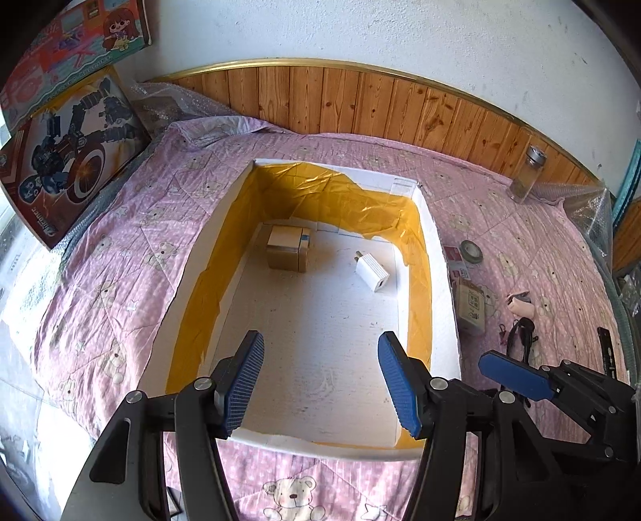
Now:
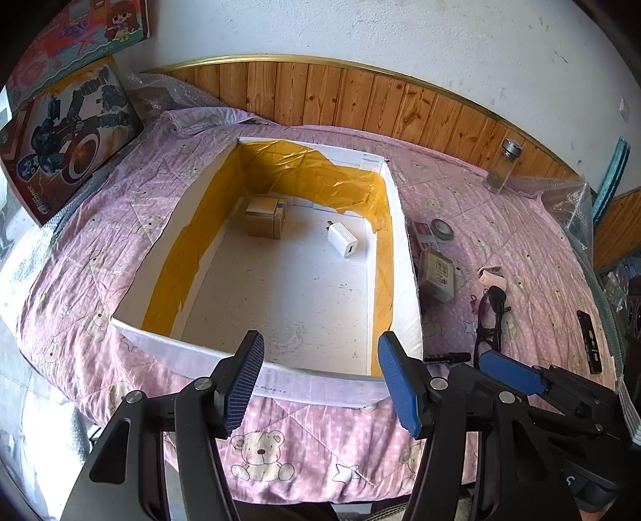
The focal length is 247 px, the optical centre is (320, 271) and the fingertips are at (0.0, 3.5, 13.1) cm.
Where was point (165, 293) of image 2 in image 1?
[187, 346]
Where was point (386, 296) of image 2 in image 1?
[421, 339]
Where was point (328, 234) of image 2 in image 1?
[357, 266]
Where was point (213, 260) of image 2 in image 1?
[233, 297]
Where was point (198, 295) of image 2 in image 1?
[219, 340]
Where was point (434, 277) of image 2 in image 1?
[466, 313]
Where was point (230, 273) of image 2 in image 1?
[253, 313]
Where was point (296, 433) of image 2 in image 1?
[327, 478]
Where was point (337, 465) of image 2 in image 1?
[366, 505]
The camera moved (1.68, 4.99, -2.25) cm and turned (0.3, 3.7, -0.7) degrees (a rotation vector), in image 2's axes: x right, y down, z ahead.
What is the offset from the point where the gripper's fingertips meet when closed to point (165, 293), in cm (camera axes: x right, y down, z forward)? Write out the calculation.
In image 1: (187, 346)
Lens distortion: too large to triangulate
Estimated depth ≈ 21.2 cm
Right of the camera ≈ -15.5 cm
Down from the camera ≈ 2.2 cm
Offset = (right, down, depth) − fingertips = (-15.5, 2.2, 21.2) − (0.0, 3.5, 13.1) = (-15.5, -1.3, 8.1) cm
Is that point where the fingertips would close? no
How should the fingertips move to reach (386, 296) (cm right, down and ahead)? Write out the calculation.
In image 1: (421, 339)
Lens distortion: too large to triangulate
Estimated depth ≈ 24.2 cm
Right of the camera ≈ 6.7 cm
Down from the camera ≈ 2.5 cm
Offset = (right, down, depth) − fingertips = (6.7, 2.5, 24.2) − (0.0, 3.5, 13.1) = (6.7, -1.0, 11.1) cm
Is that point where the fingertips would close? no
